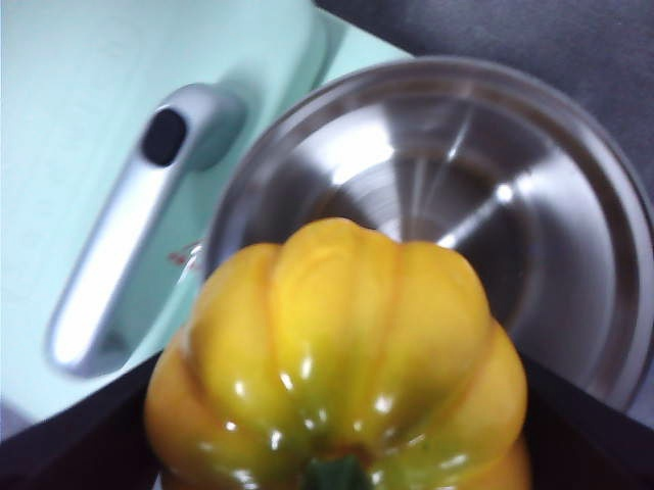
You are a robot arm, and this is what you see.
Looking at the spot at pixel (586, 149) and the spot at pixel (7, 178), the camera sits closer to the spot at pixel (586, 149).
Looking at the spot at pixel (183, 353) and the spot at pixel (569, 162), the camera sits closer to the spot at pixel (183, 353).
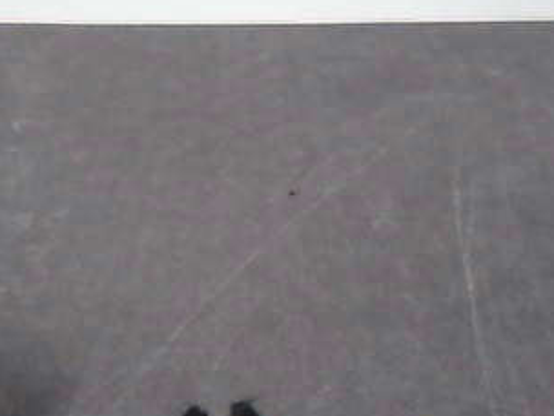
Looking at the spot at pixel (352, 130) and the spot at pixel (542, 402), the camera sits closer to the spot at pixel (542, 402).
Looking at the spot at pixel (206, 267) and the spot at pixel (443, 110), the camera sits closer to the spot at pixel (206, 267).
